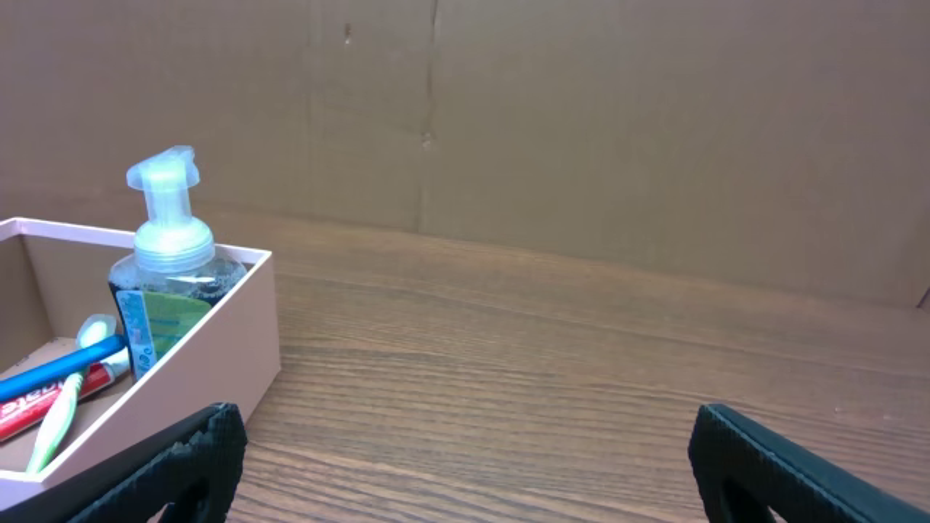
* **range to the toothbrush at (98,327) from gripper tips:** 35.4 centimetres.
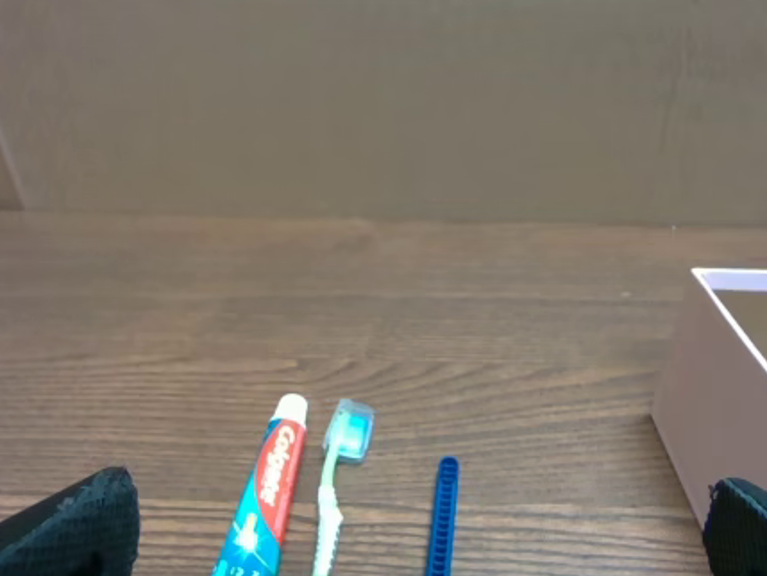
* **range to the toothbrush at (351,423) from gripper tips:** 24.6 centimetres.
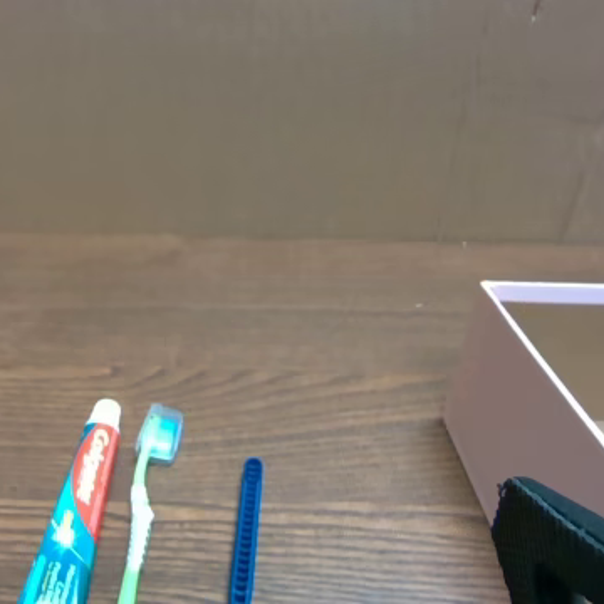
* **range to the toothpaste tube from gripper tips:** 19.5 centimetres.
